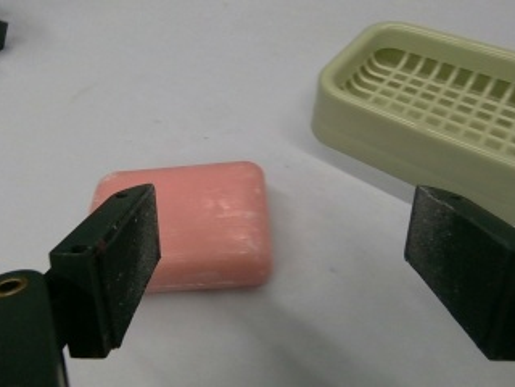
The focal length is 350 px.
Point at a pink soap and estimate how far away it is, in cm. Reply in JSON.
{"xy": [213, 213], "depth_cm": 14.5}
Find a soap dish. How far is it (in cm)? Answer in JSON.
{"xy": [461, 113], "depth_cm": 18.3}
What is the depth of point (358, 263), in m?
0.15
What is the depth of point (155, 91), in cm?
24.1
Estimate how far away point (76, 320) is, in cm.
6.6
